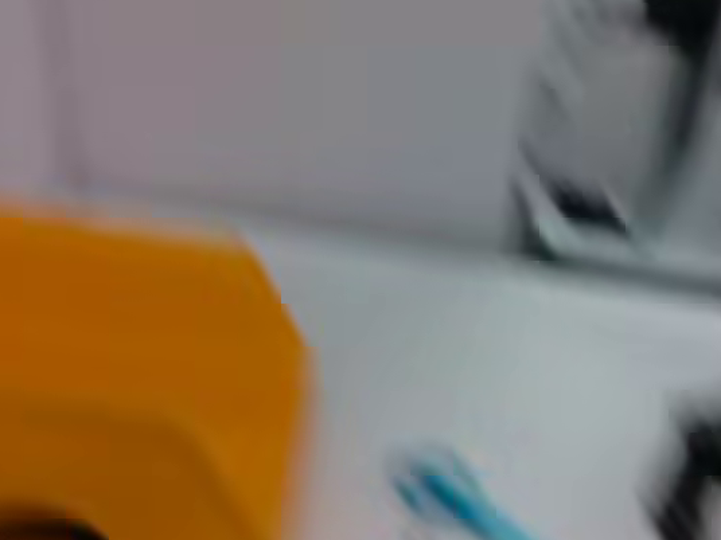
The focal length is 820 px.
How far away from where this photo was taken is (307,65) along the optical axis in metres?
0.67

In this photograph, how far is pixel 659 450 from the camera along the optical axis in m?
0.46

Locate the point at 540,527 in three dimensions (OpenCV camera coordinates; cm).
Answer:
(8.7, 12.6, 39.9)

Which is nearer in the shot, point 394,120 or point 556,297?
point 556,297

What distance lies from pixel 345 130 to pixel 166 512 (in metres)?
0.41

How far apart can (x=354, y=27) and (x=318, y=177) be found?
12.7cm

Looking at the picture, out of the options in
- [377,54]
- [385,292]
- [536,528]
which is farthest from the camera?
[377,54]

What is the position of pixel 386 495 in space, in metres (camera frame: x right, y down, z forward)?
(0.013, 0.112, 0.405)

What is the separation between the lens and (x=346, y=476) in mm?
413

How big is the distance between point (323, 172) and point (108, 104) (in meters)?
0.19

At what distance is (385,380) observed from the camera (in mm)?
482

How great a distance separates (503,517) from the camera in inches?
15.80

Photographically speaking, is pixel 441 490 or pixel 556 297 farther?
pixel 556 297

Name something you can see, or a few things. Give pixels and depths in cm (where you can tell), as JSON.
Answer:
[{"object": "blue scissors", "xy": [488, 525], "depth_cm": 39.5}, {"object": "yellow bin", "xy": [100, 364]}]

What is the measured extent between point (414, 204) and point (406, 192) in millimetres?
13

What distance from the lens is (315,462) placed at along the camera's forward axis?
420 mm

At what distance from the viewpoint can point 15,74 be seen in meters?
0.66

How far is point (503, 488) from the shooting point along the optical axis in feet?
1.38
